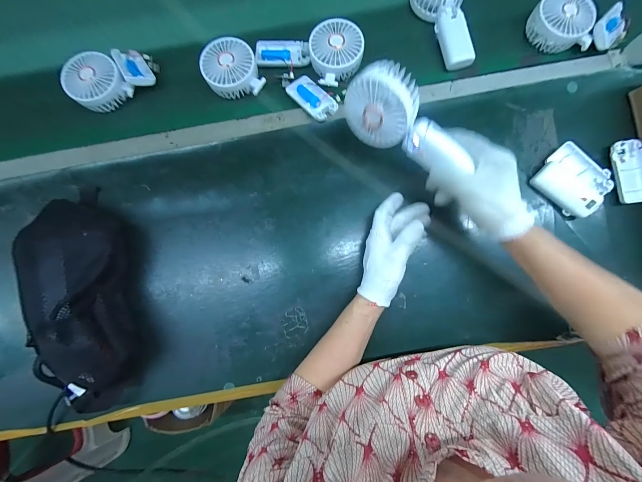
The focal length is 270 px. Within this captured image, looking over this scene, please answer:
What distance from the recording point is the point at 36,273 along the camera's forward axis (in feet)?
1.17

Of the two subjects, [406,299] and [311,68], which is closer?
[406,299]

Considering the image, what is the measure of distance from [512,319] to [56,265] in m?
0.66

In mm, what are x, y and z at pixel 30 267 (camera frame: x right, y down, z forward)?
(-383, 35, 356)

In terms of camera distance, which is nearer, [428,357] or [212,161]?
[428,357]

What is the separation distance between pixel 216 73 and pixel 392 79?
0.29 meters

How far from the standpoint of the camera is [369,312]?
352 millimetres

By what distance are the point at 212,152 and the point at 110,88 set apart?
0.19 metres

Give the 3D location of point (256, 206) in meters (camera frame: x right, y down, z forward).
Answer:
(-0.104, -0.056, 0.433)

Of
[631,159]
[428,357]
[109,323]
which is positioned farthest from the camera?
[631,159]

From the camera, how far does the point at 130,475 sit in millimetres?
1034

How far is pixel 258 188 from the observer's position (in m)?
0.44

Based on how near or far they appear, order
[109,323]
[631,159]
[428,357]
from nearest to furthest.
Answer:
[428,357] → [109,323] → [631,159]

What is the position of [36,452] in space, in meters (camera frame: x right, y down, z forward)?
(-1.018, 0.757, 0.965)

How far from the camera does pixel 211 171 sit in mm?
438

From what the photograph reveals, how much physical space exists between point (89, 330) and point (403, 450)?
39.3cm

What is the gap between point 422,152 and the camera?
0.34 m

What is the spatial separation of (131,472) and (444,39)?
1.65 metres

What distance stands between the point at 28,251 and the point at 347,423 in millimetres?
456

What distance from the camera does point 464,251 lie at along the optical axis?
41.6 cm

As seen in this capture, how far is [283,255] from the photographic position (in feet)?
1.40

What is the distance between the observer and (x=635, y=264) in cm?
41.3

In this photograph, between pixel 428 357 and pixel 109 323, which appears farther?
pixel 109 323
